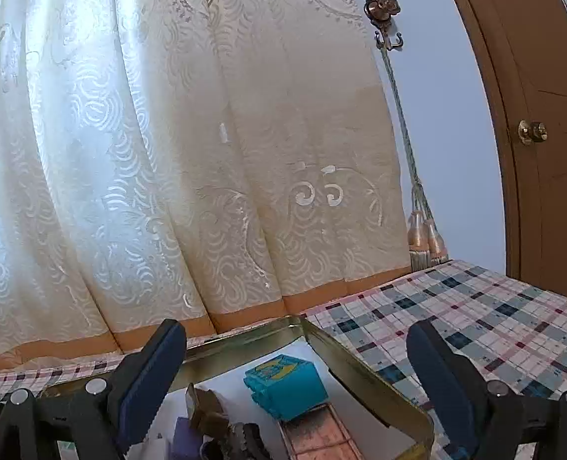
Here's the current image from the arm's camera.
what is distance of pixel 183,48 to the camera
31.7 centimeters
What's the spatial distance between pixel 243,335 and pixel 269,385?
10.4 centimeters
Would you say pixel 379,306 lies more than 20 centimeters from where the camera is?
Yes
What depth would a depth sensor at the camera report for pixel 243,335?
28.7 centimeters
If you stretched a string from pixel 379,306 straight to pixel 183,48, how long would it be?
41.3 centimeters
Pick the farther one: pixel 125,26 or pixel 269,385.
Pixel 125,26
